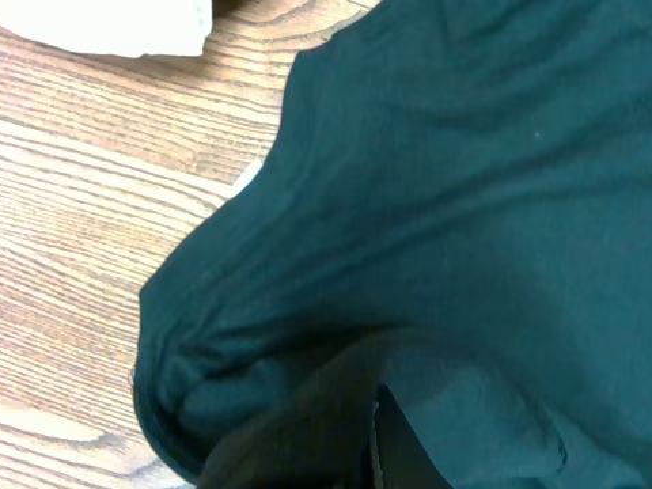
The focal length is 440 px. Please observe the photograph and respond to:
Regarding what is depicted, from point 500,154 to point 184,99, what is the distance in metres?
0.189

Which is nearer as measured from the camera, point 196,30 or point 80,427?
point 196,30

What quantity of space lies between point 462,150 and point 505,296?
87 mm

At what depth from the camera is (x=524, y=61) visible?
0.801 feet

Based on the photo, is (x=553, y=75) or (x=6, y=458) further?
(x=6, y=458)

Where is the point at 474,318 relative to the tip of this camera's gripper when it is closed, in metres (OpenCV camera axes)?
(0.078, 0.008, 0.151)

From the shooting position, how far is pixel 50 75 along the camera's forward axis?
0.280m

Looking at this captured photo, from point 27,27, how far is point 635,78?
0.330 meters

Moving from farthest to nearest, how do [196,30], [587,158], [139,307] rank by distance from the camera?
[139,307]
[587,158]
[196,30]

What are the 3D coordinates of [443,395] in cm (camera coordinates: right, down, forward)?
(6.4, 8.2, 23.3)

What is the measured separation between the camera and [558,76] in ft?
0.793

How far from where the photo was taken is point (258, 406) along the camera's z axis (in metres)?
0.253

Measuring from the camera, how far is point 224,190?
10.47 inches

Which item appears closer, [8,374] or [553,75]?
[553,75]

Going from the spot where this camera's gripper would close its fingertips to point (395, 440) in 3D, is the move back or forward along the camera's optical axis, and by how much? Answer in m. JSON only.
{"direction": "back", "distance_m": 0.028}

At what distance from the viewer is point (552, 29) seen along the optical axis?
242 millimetres

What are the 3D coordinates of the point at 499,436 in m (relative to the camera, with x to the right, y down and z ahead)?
(0.094, 0.104, 0.231)

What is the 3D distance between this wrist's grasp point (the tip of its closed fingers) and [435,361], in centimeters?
16.0

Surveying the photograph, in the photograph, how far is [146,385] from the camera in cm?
26.3

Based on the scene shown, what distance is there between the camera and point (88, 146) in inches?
10.88

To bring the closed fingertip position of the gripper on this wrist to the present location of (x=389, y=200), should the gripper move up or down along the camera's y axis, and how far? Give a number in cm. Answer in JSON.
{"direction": "up", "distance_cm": 5.9}

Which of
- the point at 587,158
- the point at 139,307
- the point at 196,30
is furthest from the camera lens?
the point at 139,307

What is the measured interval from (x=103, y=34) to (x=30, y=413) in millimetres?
222

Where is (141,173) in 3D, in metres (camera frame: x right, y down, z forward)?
(-0.109, -0.043, 0.272)

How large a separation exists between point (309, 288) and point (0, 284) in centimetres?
18.8

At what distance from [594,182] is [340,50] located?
0.541 ft

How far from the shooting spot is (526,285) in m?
0.241
